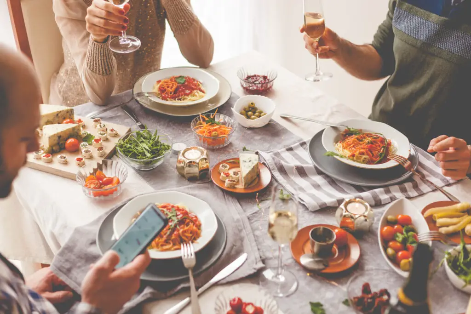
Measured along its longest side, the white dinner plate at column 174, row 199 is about 0.21 metres.
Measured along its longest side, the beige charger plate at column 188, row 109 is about 0.25 metres.
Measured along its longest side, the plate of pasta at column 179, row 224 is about 0.22 metres.
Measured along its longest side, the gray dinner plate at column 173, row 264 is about 0.25 metres.
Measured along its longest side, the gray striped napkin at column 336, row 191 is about 0.42 metres.
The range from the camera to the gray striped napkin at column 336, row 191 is 1.57 metres.
